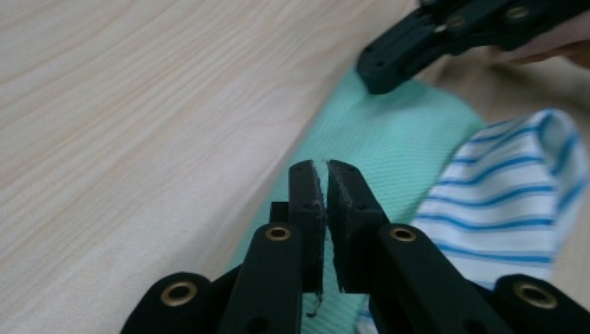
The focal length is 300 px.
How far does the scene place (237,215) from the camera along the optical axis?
147mm

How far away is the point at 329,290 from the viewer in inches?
3.86

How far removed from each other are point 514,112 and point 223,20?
0.216 meters

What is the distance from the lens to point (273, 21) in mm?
216

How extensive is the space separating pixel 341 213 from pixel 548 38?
0.146 metres

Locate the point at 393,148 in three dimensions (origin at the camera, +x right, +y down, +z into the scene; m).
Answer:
(0.047, -0.009, 0.146)

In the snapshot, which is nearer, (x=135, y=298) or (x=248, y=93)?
(x=135, y=298)

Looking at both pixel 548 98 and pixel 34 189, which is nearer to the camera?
pixel 34 189

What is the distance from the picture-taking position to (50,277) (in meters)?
0.123

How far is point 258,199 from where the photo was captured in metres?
0.153

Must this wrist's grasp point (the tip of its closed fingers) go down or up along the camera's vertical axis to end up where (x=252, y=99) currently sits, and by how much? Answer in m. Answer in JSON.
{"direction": "up", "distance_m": 0.048}

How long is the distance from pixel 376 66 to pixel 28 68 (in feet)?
0.617

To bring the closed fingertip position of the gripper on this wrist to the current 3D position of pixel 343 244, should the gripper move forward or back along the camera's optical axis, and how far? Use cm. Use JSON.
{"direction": "back", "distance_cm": 3.5}

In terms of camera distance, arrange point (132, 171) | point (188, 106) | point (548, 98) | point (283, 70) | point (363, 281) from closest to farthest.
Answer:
point (363, 281)
point (132, 171)
point (188, 106)
point (283, 70)
point (548, 98)

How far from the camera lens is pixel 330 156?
5.70 inches

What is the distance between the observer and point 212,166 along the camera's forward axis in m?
0.157

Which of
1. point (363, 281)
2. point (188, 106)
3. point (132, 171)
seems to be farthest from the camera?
point (188, 106)

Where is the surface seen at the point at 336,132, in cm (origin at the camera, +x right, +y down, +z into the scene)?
(2.1, -1.8, 15.9)

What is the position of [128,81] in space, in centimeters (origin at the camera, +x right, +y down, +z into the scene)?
(-9.5, -4.9, 17.2)

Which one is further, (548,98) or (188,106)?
(548,98)

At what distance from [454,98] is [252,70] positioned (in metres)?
0.122

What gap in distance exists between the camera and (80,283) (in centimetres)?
12.4

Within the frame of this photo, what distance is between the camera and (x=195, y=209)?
14.5 cm

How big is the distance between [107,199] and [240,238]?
6.4 cm

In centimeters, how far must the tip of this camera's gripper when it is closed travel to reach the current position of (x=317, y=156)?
3.9

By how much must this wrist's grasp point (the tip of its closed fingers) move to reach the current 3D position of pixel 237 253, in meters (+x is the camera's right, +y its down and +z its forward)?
(-0.036, 0.032, 0.025)

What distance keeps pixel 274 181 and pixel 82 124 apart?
4.09 inches
